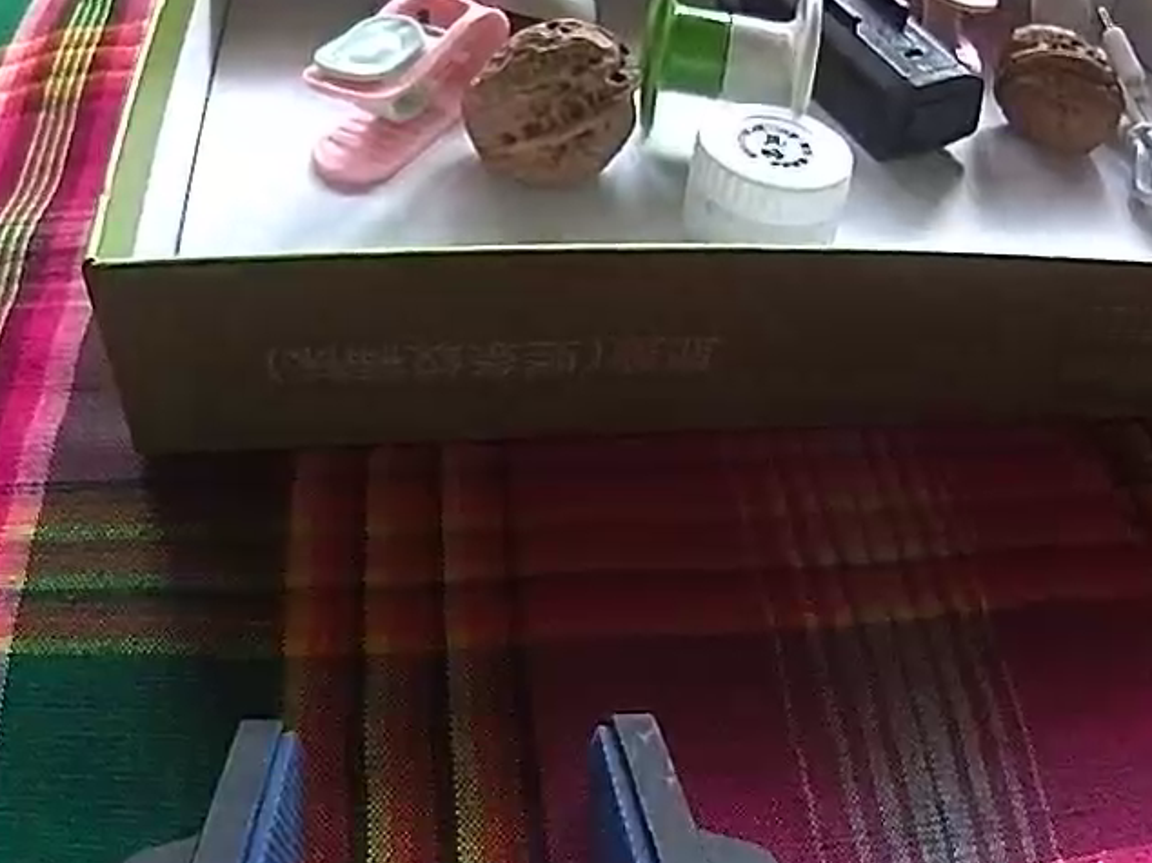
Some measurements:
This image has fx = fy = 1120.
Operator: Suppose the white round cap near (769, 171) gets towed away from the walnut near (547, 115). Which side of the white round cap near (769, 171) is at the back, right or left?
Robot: left
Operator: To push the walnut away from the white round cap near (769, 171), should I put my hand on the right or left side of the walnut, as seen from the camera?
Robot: right
